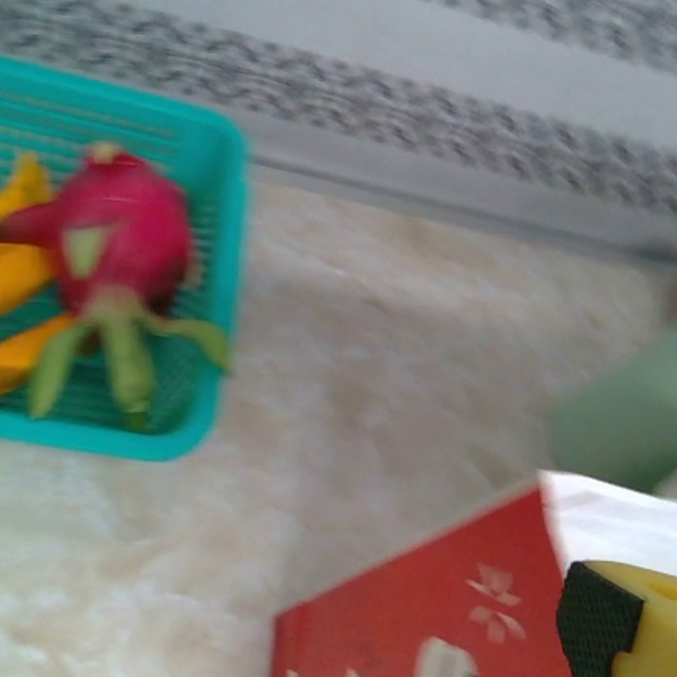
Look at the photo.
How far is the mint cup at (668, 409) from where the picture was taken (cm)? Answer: 40
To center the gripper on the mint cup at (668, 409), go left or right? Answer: right
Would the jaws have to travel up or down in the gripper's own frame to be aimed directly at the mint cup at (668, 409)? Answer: down
